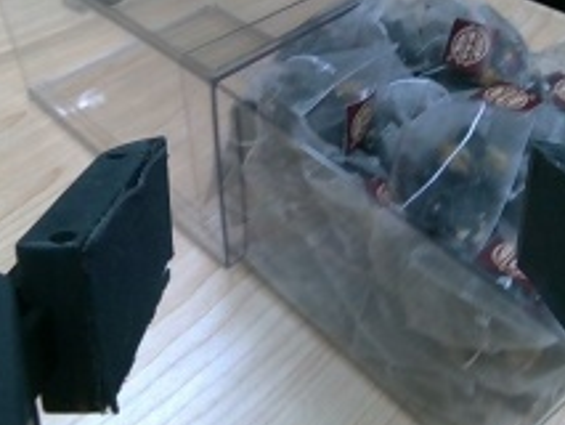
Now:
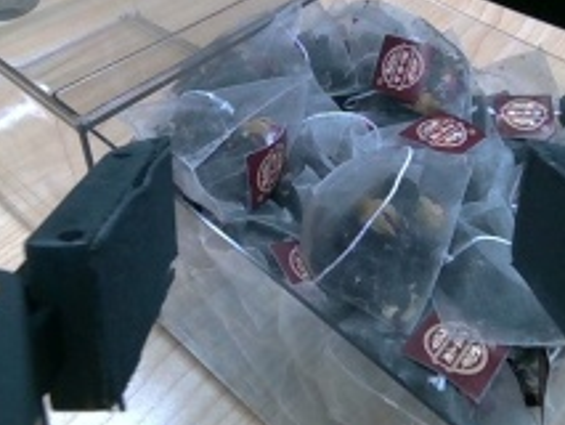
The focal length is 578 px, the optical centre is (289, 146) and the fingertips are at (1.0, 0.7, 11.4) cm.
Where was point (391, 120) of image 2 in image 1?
[460, 89]
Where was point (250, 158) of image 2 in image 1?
[349, 109]
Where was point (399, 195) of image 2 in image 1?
[471, 141]
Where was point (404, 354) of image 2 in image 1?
[476, 263]
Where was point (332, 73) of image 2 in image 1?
[406, 51]
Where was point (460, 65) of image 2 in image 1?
[519, 47]
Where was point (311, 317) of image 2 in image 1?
[402, 229]
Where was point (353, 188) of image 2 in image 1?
[433, 135]
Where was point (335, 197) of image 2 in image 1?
[417, 143]
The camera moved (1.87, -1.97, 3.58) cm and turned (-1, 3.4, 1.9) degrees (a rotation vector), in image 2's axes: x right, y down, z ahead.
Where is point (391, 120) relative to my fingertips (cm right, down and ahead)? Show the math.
Match in image 1: (460, 89)
Lens distortion: small
With the camera's turn undone = (460, 89) rotated by (1, -3.4, -1.9) degrees = (421, 75)
Parallax in y = 75 - 120 = -45 px
Pixels from centre = 75 - 146 = -71 px
Depth = (focal length * move down - pixels from centre * move ahead) / parallax = (578 * (-1.97) - (-71) * 3.58) / (-45) = (-1138.66 - (-254.18)) / (-45) = -884.48 / (-45) = 19.7 cm
Right of the camera = (x - centre x) * depth / focal length = (391 - 289) * 19.7 / 578 = 3.5 cm
Down from the camera = (y - centre y) * depth / focal length = (120 - 146) * 19.7 / 578 = -0.9 cm
Offset = (right, down, depth) - fingertips = (3.5, -0.9, 19.7) - (1.0, 0.7, 11.4) = (2.5, -1.6, 8.3) cm
Is that point where the fingertips would close? no
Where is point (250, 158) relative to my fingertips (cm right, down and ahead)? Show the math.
Match in image 1: (349, 109)
Lens distortion: small
With the camera's turn undone = (349, 109) rotated by (1, -3.4, -1.9) degrees = (313, 98)
Parallax in x = 313 - 250 = 63 px
Pixels from centre = 313 - 289 = 24 px
Depth = (focal length * move right - pixels from centre * move ahead) / parallax = (578 * 1.87 - 24 * 3.58) / 63 = (1080.86 - 85.92) / 63 = 994.94 / 63 = 15.8 cm
Right of the camera = (x - centre x) * depth / focal length = (250 - 289) * 15.8 / 578 = -1.1 cm
Down from the camera = (y - centre y) * depth / focal length = (158 - 146) * 15.8 / 578 = 0.3 cm
Offset = (right, down, depth) - fingertips = (-1.1, 0.3, 15.8) - (1.0, 0.7, 11.4) = (-2.1, -0.4, 4.4) cm
Is that point where the fingertips would close? no
